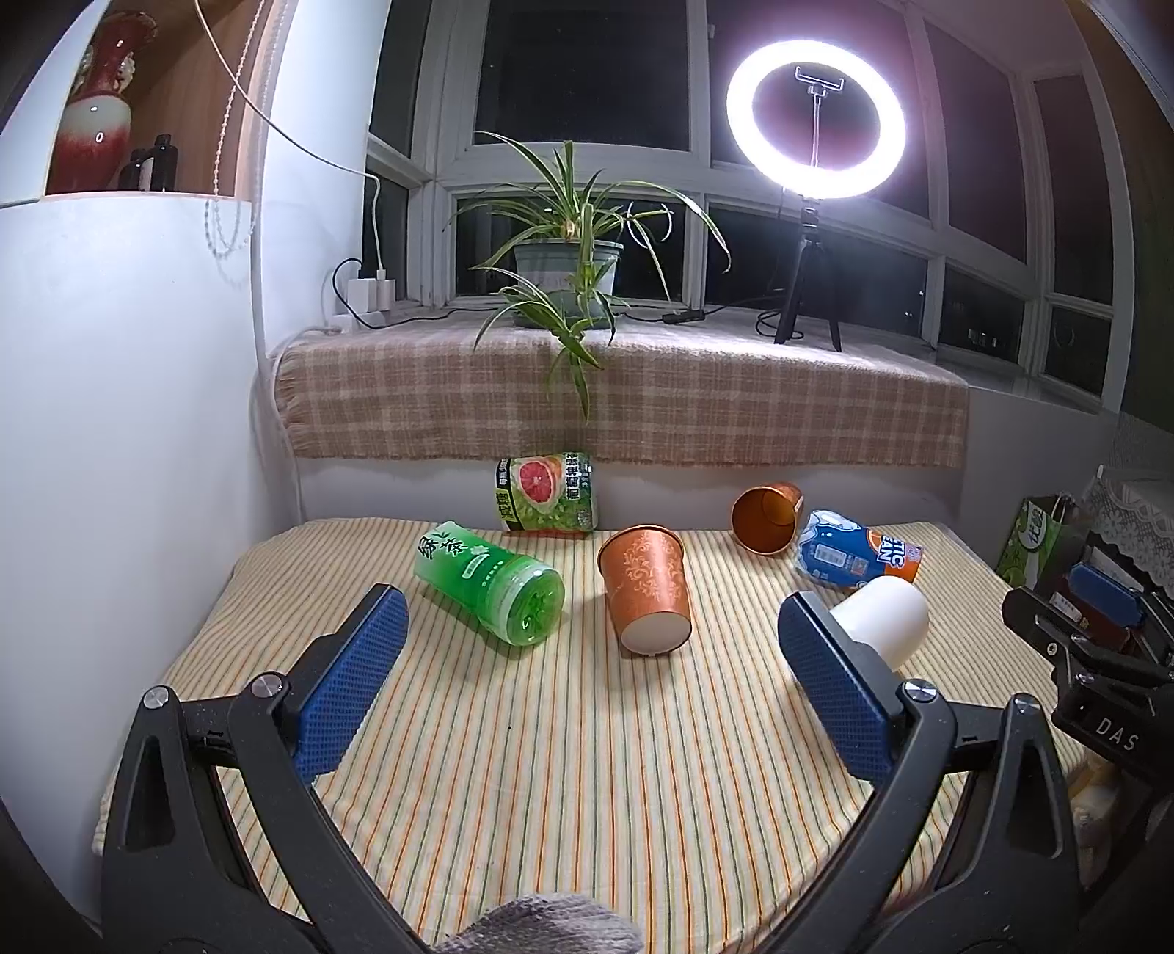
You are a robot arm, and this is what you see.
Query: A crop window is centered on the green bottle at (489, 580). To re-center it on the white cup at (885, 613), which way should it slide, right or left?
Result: right
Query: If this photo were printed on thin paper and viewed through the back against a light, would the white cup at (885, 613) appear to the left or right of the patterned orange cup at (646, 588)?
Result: left
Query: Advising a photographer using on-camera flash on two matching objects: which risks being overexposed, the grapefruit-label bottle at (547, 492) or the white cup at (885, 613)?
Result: the white cup
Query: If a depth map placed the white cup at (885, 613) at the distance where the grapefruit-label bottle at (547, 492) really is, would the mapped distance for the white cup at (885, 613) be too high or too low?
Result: too high
